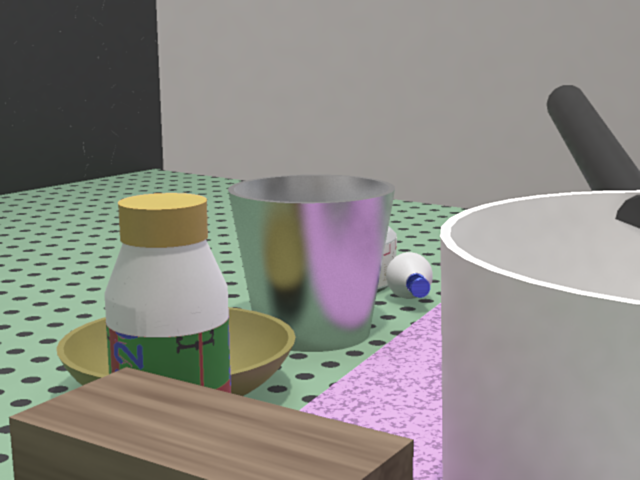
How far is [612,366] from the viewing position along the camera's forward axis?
0.248 metres

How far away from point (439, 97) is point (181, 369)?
3.912 m

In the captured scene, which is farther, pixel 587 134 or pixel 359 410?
pixel 587 134

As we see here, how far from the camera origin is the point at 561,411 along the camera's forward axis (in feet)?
0.854

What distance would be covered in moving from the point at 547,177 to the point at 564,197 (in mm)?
4122

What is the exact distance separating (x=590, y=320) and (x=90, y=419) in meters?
0.136

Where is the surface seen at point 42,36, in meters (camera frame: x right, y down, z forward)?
(-0.269, -0.198, 0.956)

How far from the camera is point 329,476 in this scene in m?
0.235

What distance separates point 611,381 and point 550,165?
4262 mm

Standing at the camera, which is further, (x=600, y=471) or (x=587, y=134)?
(x=587, y=134)

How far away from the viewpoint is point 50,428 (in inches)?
10.38

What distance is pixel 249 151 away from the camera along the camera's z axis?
12.917 ft

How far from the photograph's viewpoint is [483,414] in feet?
0.940

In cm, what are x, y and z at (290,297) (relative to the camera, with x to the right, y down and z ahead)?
(-1.5, 2.9, 48.8)

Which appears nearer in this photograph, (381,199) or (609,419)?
(609,419)

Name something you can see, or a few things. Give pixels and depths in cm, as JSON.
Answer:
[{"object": "bulb", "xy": [409, 276], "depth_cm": 56.4}]

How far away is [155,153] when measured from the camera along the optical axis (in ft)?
3.586

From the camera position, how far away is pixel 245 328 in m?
0.477
